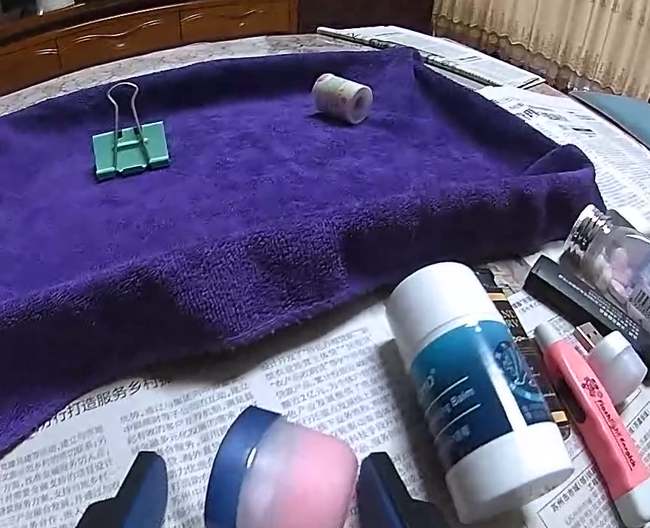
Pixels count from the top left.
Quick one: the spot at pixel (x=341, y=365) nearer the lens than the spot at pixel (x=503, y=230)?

Yes

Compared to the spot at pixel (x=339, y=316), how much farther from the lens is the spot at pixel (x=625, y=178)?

About 17 centimeters

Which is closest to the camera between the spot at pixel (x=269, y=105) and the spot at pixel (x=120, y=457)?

The spot at pixel (x=120, y=457)

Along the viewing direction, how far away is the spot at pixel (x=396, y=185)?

About 24 centimeters

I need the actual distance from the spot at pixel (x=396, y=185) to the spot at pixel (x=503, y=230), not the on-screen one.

About 7 centimeters

